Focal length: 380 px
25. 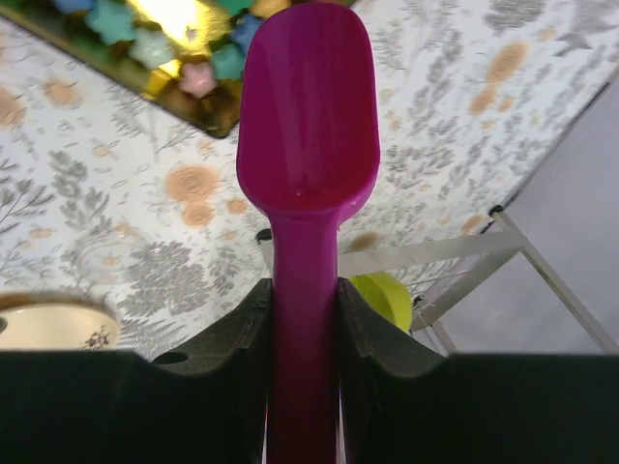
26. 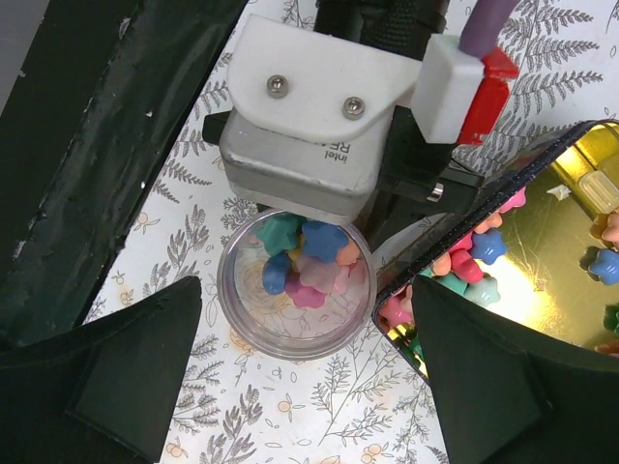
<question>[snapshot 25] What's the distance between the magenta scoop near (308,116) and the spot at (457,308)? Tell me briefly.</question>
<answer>~708 mm</answer>
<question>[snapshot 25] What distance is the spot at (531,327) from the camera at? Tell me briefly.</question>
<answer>Somewhere near 633 mm.</answer>
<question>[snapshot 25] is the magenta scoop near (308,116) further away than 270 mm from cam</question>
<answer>No</answer>
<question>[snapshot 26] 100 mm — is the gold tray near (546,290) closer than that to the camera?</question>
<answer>No</answer>
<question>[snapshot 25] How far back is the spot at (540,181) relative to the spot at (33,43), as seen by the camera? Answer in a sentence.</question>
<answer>My estimate is 364 mm.</answer>
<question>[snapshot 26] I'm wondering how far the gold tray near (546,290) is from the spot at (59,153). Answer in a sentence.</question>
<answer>They're about 363 mm apart.</answer>
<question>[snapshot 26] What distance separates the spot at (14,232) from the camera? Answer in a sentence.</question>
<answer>It's about 290 mm away.</answer>
